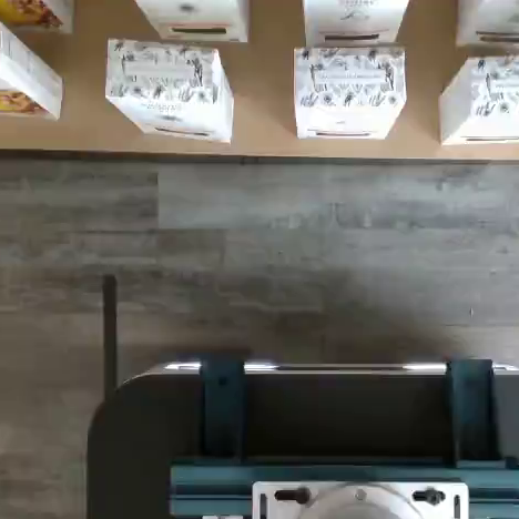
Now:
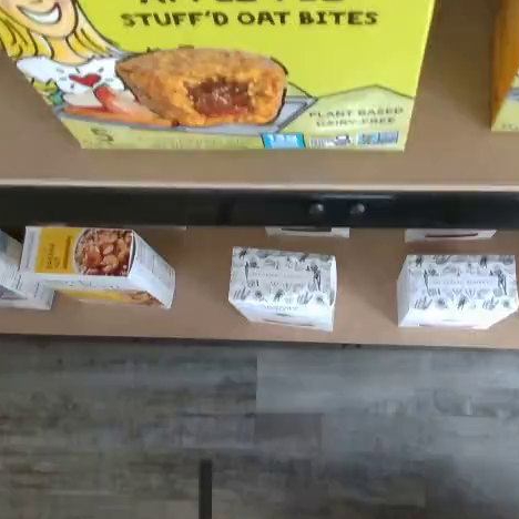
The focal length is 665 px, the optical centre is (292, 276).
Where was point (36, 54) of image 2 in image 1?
out of view
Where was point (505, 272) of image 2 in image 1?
[393, 65]
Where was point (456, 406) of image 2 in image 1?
[356, 219]
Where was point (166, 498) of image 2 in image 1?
[71, 312]
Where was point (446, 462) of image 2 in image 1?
[344, 273]
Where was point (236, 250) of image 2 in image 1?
[112, 41]
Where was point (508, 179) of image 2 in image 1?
out of view
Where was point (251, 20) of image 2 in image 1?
out of view
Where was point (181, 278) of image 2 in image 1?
[71, 90]
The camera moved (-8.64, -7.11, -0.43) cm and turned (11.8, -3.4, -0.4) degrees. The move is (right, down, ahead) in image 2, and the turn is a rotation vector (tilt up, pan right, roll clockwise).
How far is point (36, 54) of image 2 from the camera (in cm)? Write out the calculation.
Same point in image 1: out of view, so can't triangulate
Estimated depth ≈ 24.8 cm
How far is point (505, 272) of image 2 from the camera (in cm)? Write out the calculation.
Same point in image 1: (393, 65)
Lens distortion: small
Corrected for the turn = (393, 65) rotated by (-11.8, 3.4, 0.4) degrees = (430, 208)
Disparity in x = 430 - 505 = -75 px
Pixels from centre = 430 - 292 = 138 px
Depth = (focal length · move right - pixels from centre · move ahead) / disparity = (665 · (-8.64) - 138 · (-0.43)) / (-75) = (-5745.6 - (-59.34)) / (-75) = -5686.26 / (-75) = 75.8 cm
